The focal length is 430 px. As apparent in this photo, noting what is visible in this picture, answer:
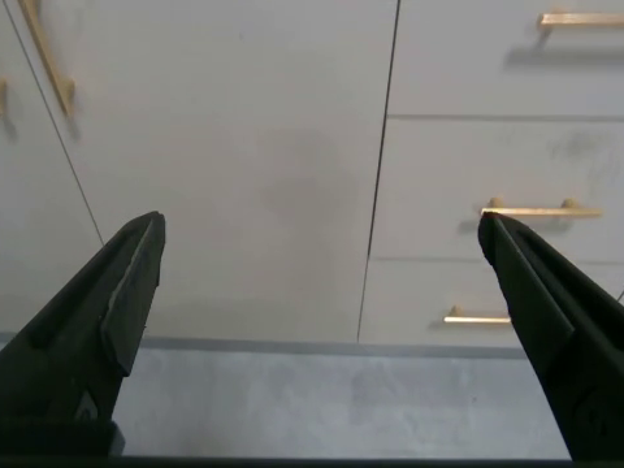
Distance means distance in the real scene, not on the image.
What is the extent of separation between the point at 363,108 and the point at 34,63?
34.5cm

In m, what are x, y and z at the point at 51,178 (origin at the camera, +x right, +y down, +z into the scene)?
(-0.327, -0.069, 0.518)

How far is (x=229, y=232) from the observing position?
1.861 ft

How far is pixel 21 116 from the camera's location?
0.463 metres

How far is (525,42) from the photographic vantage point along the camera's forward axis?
16.08 inches

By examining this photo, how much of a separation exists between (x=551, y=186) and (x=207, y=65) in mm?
415

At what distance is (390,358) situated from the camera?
2.655ft

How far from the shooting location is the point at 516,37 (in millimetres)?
405

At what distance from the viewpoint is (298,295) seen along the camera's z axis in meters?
0.646

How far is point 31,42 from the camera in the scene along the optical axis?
412mm

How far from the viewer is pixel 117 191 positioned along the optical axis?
1.734ft

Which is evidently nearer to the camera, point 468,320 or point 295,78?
point 295,78

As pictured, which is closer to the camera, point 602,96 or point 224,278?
point 602,96

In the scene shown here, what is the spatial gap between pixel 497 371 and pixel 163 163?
2.208ft

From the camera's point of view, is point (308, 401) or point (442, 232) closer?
point (442, 232)

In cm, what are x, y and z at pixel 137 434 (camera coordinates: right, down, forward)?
(-30.8, 35.5, 73.6)

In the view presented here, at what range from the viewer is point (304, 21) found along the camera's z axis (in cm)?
39.5

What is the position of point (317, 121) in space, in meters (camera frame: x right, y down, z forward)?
(0.006, -0.122, 0.460)

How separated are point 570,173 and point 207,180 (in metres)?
0.426

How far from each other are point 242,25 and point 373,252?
327mm

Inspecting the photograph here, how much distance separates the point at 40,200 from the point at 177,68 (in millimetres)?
279
